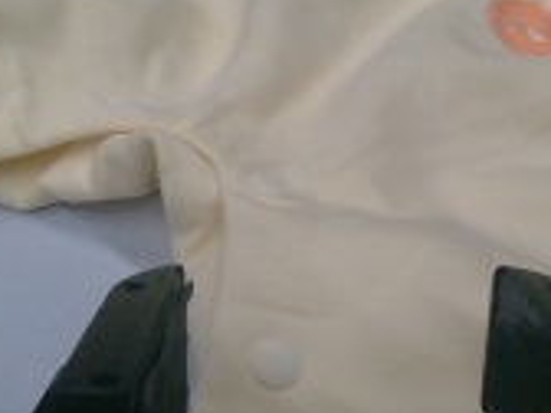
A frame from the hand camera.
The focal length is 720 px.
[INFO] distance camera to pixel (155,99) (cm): 17.9
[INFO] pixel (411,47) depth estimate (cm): 19.6
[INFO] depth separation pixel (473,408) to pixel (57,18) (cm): 8.1
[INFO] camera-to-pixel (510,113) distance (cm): 19.1
